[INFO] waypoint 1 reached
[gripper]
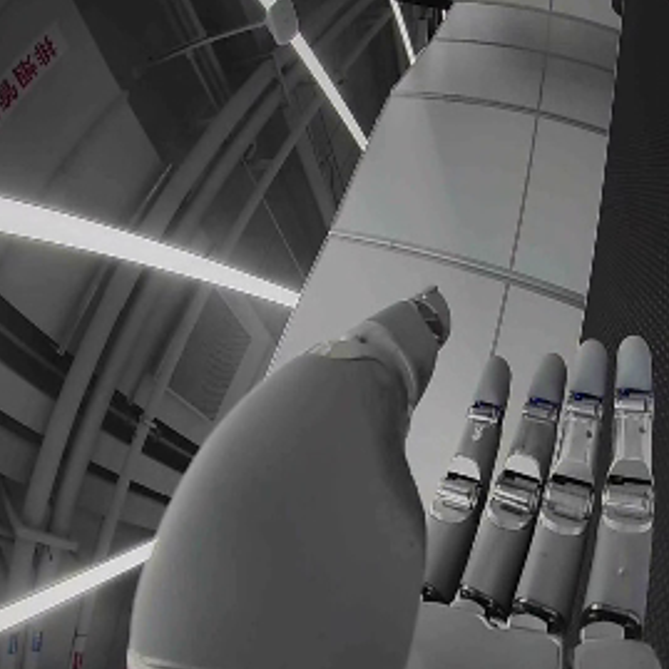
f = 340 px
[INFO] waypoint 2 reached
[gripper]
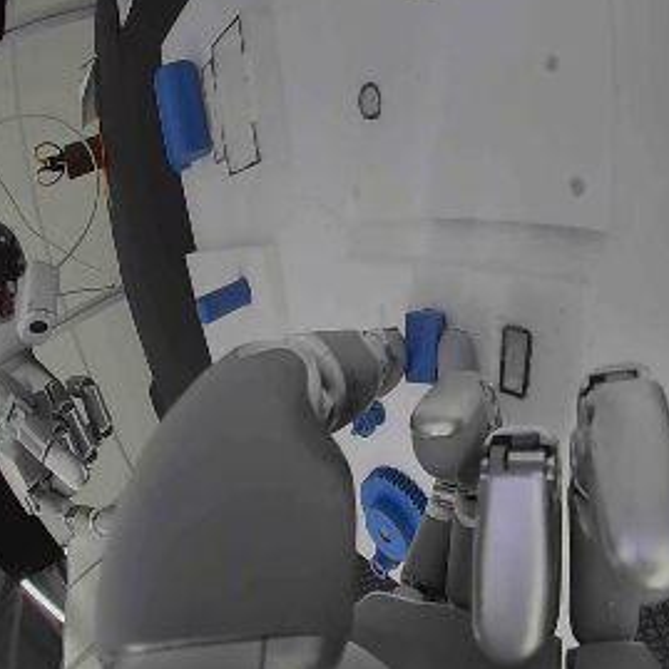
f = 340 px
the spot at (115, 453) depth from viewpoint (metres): 1.7
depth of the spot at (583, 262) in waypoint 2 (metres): 0.1
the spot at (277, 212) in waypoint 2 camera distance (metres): 0.2
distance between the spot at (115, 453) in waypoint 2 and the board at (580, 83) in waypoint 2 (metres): 2.2
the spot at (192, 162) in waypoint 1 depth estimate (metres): 2.0
